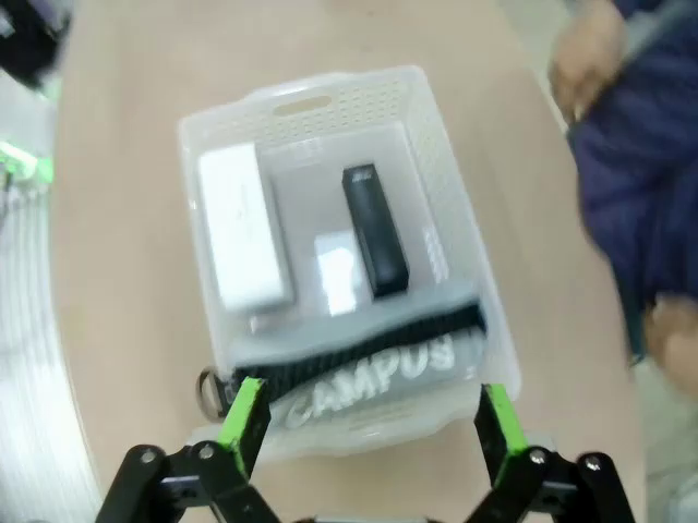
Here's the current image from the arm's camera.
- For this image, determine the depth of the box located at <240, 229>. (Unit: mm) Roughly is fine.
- 291 mm
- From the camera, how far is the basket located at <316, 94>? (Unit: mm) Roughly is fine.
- 316 mm
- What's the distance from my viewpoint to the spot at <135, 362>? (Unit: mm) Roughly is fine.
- 351 mm
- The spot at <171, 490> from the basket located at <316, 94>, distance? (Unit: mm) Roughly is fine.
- 312 mm
